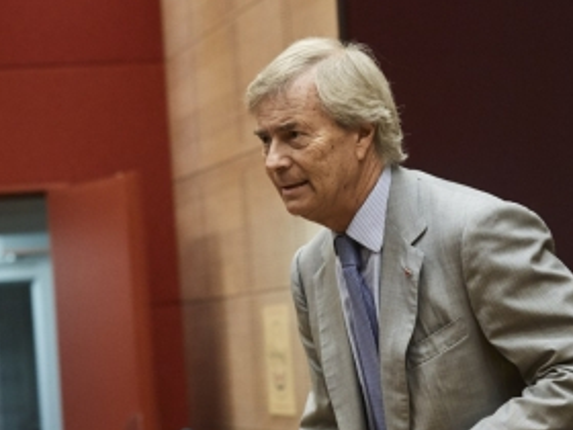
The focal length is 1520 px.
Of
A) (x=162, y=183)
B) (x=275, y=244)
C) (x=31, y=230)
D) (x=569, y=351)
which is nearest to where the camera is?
(x=569, y=351)

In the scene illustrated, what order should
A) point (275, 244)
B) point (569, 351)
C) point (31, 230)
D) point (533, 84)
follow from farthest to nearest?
point (31, 230) > point (275, 244) > point (533, 84) > point (569, 351)

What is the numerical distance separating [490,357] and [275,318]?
143 inches

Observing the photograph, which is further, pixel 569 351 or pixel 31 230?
pixel 31 230

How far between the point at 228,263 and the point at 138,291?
0.51m

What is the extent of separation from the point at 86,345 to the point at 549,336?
4.55m

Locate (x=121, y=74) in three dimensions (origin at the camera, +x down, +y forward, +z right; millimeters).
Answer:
(-637, 7062, -747)

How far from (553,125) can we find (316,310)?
124 centimetres

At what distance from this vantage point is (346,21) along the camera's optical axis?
4.80m

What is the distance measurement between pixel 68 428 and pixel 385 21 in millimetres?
3029

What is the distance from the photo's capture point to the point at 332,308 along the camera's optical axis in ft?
7.92

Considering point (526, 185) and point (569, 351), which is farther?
point (526, 185)

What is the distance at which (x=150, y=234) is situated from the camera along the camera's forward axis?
709cm

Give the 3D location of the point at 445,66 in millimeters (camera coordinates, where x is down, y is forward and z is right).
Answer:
(-397, 4082, 424)

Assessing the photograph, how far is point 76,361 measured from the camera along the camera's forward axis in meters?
6.65

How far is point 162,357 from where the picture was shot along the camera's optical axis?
6.97 m

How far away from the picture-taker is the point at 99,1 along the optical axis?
706 centimetres

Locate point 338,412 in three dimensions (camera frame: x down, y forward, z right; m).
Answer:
(0.31, 2.38, 0.08)

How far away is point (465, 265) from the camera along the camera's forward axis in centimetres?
223

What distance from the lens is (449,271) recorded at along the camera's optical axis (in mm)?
2258

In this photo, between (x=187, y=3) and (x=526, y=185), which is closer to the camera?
(x=526, y=185)

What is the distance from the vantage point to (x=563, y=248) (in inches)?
137

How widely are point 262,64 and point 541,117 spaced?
2.47 metres
